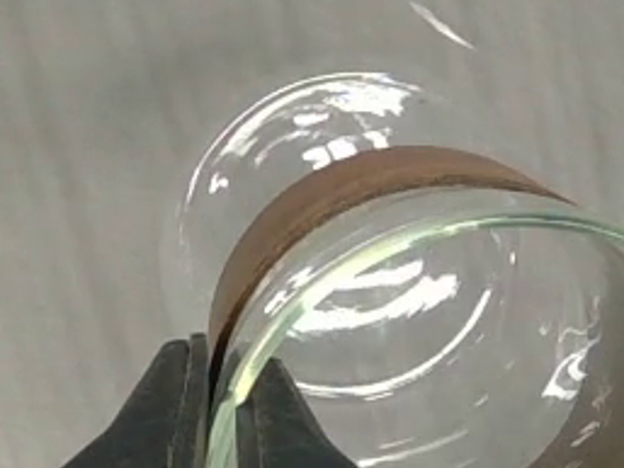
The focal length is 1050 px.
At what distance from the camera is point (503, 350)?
19.1 cm

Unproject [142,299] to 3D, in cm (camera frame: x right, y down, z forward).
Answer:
(-5.8, 2.2, 35.0)

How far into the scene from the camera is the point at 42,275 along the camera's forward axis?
0.337m

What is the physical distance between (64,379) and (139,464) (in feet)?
0.848

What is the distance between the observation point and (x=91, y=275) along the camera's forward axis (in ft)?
1.124

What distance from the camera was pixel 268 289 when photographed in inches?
5.52

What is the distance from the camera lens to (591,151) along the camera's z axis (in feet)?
1.337

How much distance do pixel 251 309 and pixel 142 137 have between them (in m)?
0.215

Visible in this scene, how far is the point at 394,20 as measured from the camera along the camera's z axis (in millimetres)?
371

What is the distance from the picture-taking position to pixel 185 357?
134 mm

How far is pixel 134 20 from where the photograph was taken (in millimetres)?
338

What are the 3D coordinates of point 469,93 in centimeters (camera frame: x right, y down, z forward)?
(5.6, -5.1, 38.6)

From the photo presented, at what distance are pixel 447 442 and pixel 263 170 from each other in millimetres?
187

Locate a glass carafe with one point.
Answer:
(445,364)

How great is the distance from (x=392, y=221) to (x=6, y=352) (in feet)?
0.724
